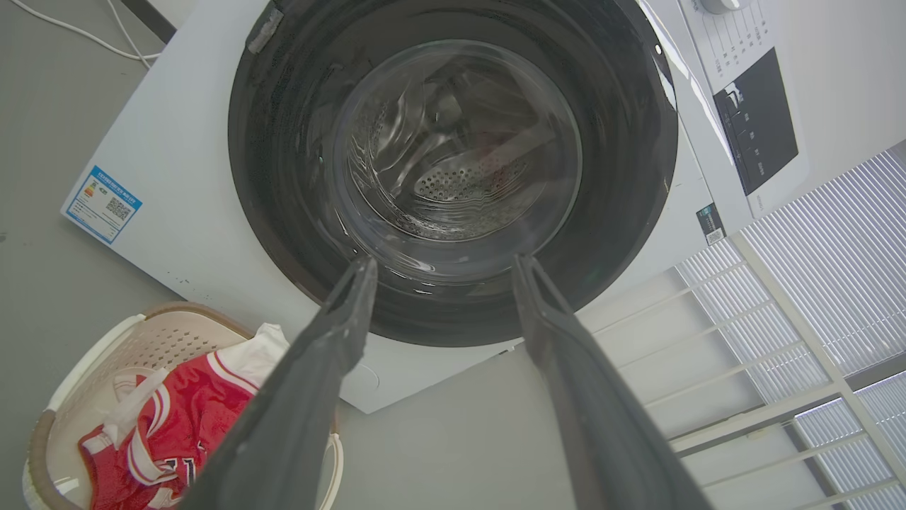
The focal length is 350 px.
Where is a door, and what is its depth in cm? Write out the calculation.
Location: (284, 177)
Edge pixels: (233, 173), (670, 173)
Size in the image = 670 - 233 = 437 px
Physical size: about 49.4 cm
Distance from the camera = focal length * physical size / size in the image = 350 * 49.4 / 437 = 39.6 cm
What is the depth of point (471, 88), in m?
0.415
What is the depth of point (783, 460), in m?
1.410
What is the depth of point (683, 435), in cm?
162.0
